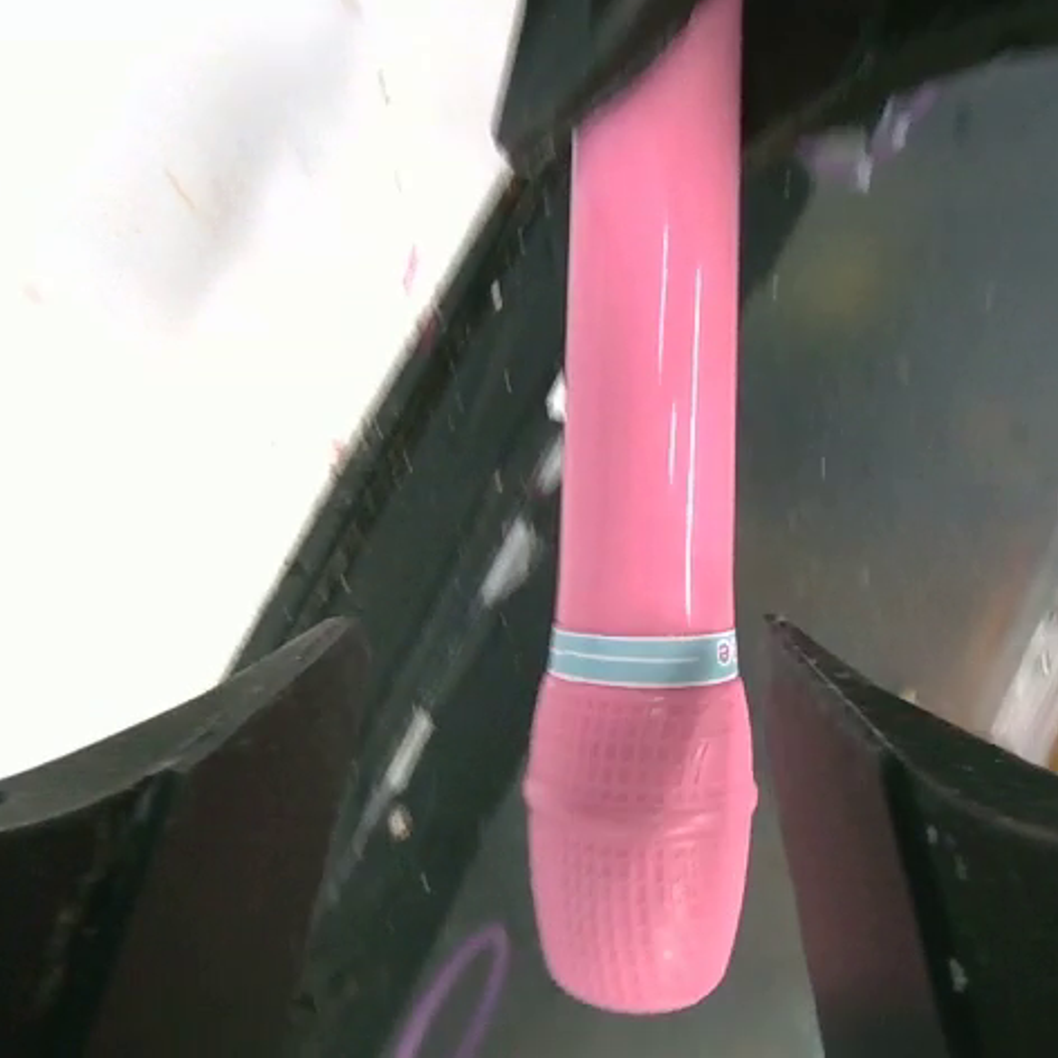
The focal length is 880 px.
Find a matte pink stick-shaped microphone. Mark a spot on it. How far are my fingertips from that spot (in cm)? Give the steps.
Where the fingertips would meet: pixel (560, 641), depth ≈ 14.9 cm
Matte pink stick-shaped microphone: pixel (639, 767), depth ≈ 15.5 cm
Forward = object depth − fingertip depth = 15.5 − 14.9 = 0.6 cm
Right of the fingertips ≈ 1.4 cm
Down from the fingertips ≈ 2.3 cm
Distance = √(forward² + right² + down²) = √(0.6² + 1.4² + 2.3²) = 2.8 cm
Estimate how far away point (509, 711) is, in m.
0.421
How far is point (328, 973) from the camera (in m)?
0.394
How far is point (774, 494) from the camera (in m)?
0.490
